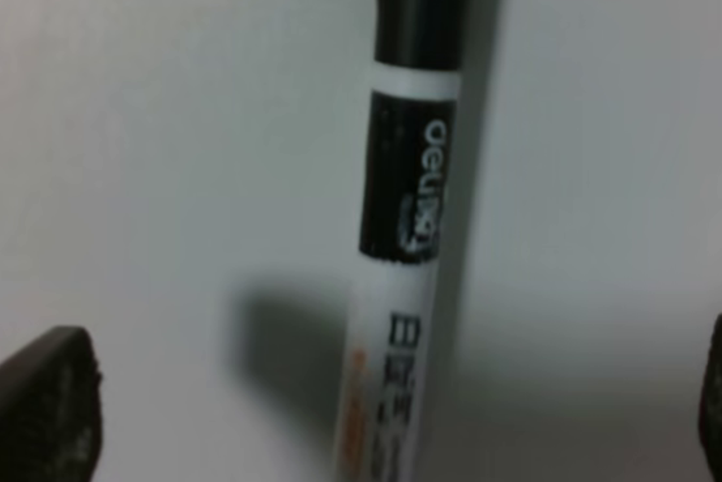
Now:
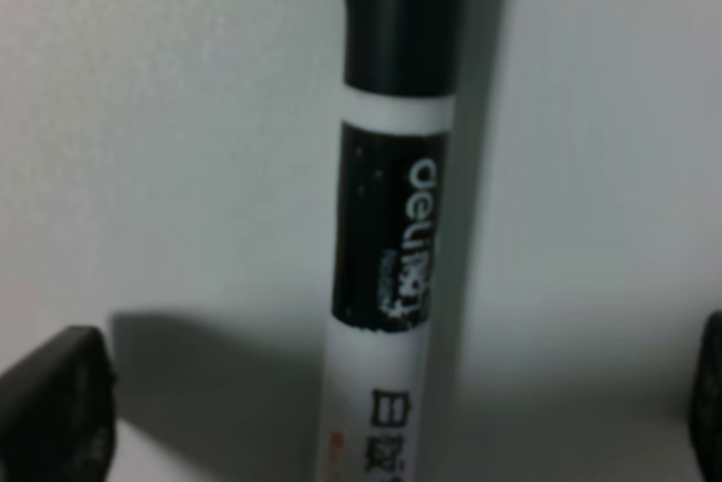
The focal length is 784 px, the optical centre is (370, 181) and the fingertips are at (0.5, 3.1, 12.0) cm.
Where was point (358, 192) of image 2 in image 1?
[383, 147]
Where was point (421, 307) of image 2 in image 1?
[431, 245]
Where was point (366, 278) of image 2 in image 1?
[388, 218]
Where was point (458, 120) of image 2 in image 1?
[465, 96]
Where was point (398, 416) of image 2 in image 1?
[411, 338]
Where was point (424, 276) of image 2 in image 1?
[435, 218]
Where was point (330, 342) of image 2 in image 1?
[357, 275]
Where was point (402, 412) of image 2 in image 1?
[414, 335]
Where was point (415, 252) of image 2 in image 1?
[428, 197]
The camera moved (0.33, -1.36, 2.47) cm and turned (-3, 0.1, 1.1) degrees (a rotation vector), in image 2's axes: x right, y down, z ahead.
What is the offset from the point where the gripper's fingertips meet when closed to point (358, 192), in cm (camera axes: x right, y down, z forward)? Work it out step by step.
In image 1: (383, 147)
Lens distortion: small
Corrected for the turn = (383, 147) rotated by (3, -0.1, -1.1) degrees = (381, 106)
Disparity in y = 106 − 192 = -86 px
Pixels from centre = 106 − 181 = -75 px
Depth = (focal length × move down − pixels from centre × move ahead) / disparity = (784 × (-1.36) − (-75) × 2.47) / (-86) = (-1066.24 − (-185.25)) / (-86) = -880.99 / (-86) = 10.2 cm
Right of the camera = (x − centre x) × depth / focal length = (358 − 370) × 10.2 / 784 = -0.2 cm
Down from the camera = (y − centre y) × depth / focal length = (192 − 181) × 10.2 / 784 = 0.1 cm
Offset = (right, down, depth) − fingertips = (-0.2, 0.1, 10.2) − (0.5, 3.1, 12.0) = (-0.7, -3.0, -1.8) cm
Would closing now pinch that exact spot? no
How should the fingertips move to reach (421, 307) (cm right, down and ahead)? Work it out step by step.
In image 1: (431, 245)
Lens distortion: small
Corrected for the turn = (431, 245) rotated by (3, -0.1, -1.1) degrees = (430, 203)
Disparity in y = 203 − 307 = -104 px
Pixels from centre = 203 − 181 = 22 px
Depth = (focal length × move down − pixels from centre × move ahead) / disparity = (784 × (-1.36) − 22 × 2.47) / (-104) = (-1066.24 − 54.34) / (-104) = -1120.58 / (-104) = 10.8 cm
Right of the camera = (x − centre x) × depth / focal length = (421 − 370) × 10.8 / 784 = 0.7 cm
Down from the camera = (y − centre y) × depth / focal length = (307 − 181) × 10.8 / 784 = 1.7 cm
Offset = (right, down, depth) − fingertips = (0.7, 1.7, 10.8) − (0.5, 3.1, 12.0) = (0.2, -1.4, -1.2) cm
Would closing now pinch that exact spot? maybe
